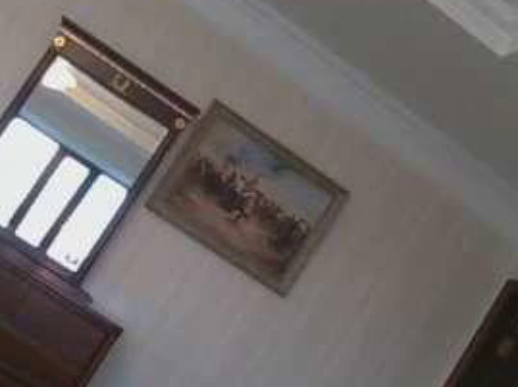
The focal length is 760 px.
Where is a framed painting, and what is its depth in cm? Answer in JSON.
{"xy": [239, 193], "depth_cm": 356.1}
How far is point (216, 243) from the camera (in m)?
3.548
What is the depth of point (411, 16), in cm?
289.0
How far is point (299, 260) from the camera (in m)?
3.629
